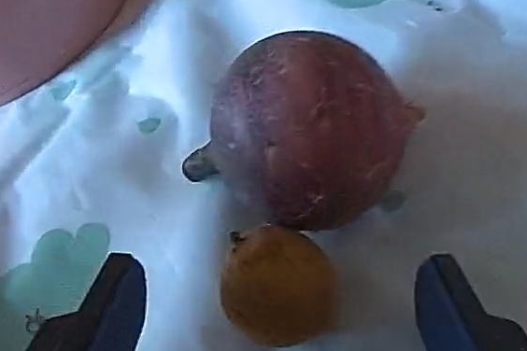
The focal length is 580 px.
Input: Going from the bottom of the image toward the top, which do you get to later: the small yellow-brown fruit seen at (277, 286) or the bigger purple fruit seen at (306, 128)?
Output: The bigger purple fruit.
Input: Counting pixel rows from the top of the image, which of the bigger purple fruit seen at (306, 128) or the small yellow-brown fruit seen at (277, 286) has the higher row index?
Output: The small yellow-brown fruit.
